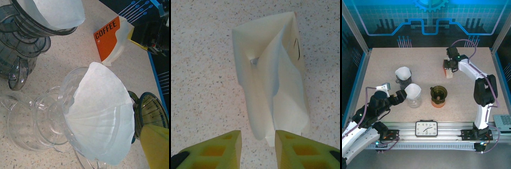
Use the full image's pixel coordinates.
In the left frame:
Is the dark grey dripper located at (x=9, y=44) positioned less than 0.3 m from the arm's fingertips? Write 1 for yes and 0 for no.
1
